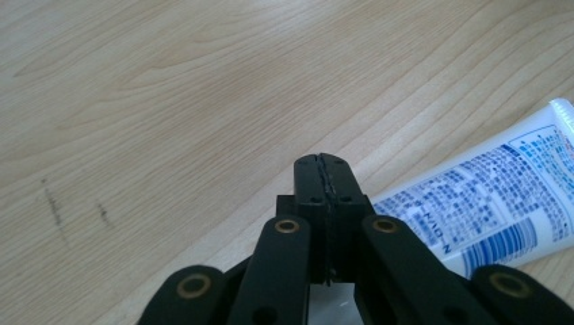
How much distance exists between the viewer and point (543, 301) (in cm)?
5.2

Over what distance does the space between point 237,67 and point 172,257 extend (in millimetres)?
110

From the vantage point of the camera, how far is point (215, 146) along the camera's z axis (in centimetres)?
15.5

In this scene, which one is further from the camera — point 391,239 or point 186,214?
point 186,214

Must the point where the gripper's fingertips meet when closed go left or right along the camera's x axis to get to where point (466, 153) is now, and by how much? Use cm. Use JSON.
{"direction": "right", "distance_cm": 7.1}

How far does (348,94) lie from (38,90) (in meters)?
0.187

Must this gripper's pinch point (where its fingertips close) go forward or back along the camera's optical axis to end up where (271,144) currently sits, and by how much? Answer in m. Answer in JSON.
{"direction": "forward", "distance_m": 0.040}

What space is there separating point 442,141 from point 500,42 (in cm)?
7.4

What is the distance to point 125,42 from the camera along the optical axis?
187mm

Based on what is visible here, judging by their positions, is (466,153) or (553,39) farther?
(553,39)

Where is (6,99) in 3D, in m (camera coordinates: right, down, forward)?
(-0.171, -0.038, 0.178)

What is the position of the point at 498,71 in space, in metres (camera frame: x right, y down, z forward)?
(0.115, -0.050, 0.159)

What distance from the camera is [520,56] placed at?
161 millimetres

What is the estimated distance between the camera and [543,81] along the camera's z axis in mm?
154

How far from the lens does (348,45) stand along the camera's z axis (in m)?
0.173

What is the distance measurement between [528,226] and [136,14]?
0.801 ft

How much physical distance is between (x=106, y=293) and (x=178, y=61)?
0.426 ft

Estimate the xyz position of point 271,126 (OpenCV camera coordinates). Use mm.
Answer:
(-8, -19, 157)

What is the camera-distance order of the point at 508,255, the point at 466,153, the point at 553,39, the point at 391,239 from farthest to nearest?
the point at 553,39
the point at 466,153
the point at 508,255
the point at 391,239

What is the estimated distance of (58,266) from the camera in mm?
139

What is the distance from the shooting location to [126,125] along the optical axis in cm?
16.4

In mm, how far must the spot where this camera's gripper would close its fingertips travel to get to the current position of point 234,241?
50

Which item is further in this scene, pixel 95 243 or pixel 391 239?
pixel 95 243

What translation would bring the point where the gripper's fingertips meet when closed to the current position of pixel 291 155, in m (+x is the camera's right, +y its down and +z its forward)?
(-0.007, -0.011, 0.037)

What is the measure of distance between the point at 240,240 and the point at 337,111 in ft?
0.271

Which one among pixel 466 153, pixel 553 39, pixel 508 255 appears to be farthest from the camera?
pixel 553 39

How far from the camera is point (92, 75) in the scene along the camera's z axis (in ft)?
0.588
